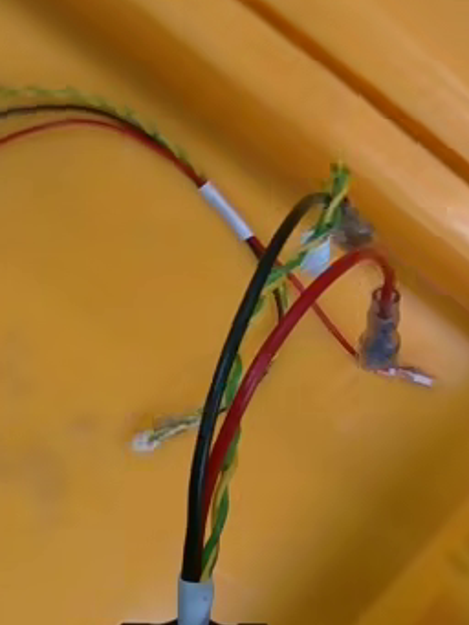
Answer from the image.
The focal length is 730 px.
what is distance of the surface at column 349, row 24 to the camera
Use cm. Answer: 16.9 centimetres
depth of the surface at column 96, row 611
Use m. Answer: 0.274 metres
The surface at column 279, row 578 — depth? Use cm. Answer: 28.1 centimetres
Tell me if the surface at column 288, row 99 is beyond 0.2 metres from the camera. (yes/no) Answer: no
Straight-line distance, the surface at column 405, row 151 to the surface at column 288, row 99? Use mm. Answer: 32 millimetres
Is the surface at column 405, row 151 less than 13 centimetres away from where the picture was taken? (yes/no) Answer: no
